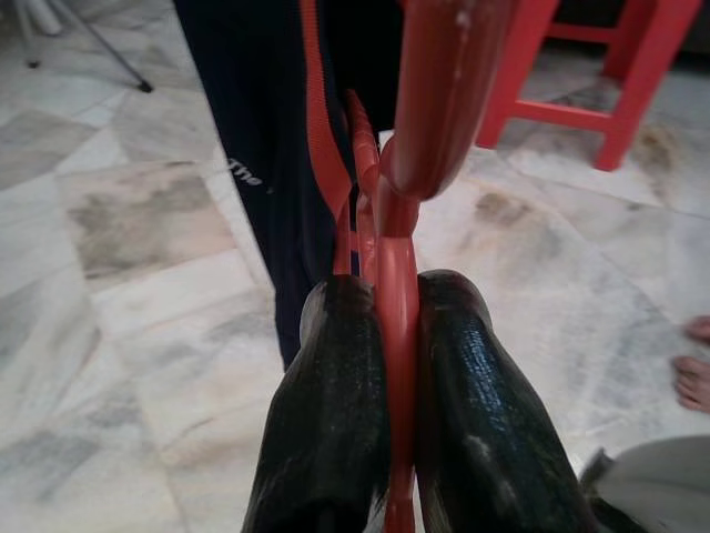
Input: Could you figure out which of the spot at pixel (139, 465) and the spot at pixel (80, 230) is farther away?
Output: spot at pixel (80, 230)
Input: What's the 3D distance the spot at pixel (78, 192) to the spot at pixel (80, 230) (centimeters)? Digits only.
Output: 12.1
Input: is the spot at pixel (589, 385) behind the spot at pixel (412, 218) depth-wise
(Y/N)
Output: Y
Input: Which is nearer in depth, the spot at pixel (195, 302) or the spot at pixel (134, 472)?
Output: spot at pixel (134, 472)
